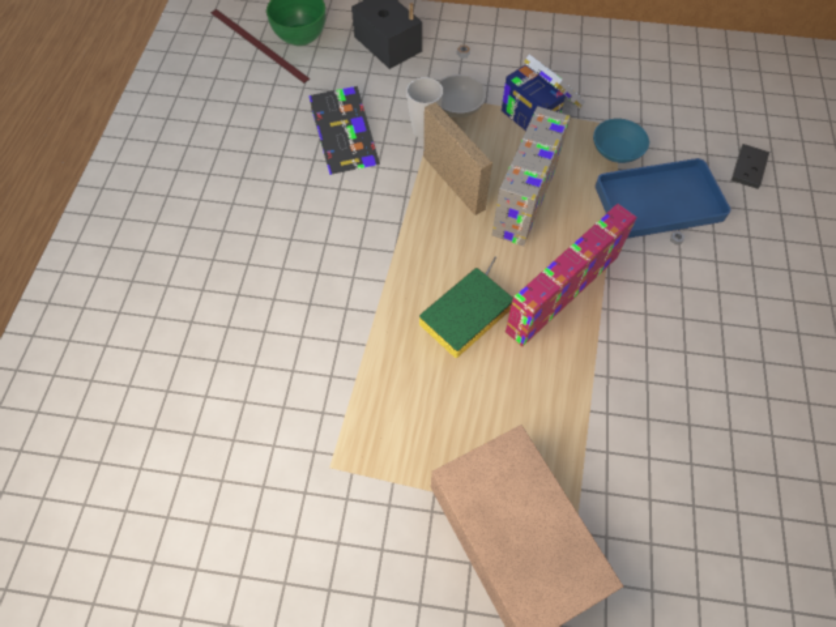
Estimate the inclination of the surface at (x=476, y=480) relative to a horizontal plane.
Approx. 0°.

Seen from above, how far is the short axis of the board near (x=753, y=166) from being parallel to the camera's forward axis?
Approx. 65°.

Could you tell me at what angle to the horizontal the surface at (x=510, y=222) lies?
Approx. 90°.

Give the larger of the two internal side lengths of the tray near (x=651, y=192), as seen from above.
Approx. 0.160 m.

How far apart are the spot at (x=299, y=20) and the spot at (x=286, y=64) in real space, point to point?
Approx. 0.106 m.

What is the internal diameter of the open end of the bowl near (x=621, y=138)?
Approx. 0.079 m.

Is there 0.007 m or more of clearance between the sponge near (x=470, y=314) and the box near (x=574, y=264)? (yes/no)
Yes.

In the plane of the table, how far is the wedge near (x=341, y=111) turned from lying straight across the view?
Approx. 74°.

